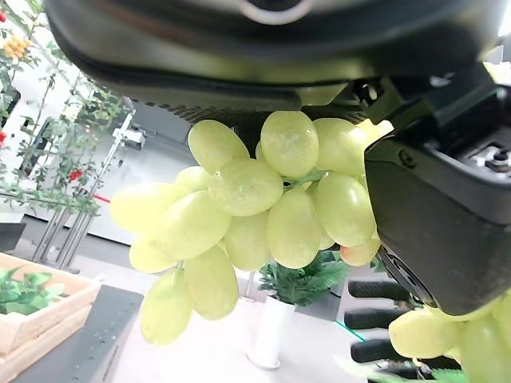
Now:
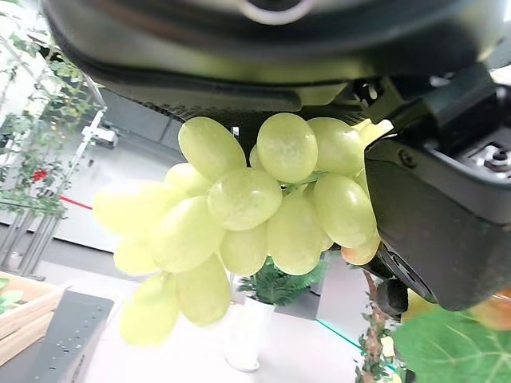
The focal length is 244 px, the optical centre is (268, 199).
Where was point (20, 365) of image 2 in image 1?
[62, 355]
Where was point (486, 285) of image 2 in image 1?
on the gripper
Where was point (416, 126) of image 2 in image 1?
on the gripper
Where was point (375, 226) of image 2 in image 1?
on the gripper
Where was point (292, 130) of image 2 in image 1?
moved
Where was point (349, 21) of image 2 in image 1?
on the gripper
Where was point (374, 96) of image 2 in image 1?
on the gripper
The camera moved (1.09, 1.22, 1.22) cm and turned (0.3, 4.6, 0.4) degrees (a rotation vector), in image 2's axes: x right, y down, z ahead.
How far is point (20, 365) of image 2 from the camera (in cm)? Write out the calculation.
Same point in image 1: (62, 355)
Lens distortion: too large to triangulate
Estimated depth ~ 49.3 cm
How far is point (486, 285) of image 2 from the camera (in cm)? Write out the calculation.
Same point in image 1: it moves with the camera, so can't triangulate
Estimated depth ~ 6.1 cm
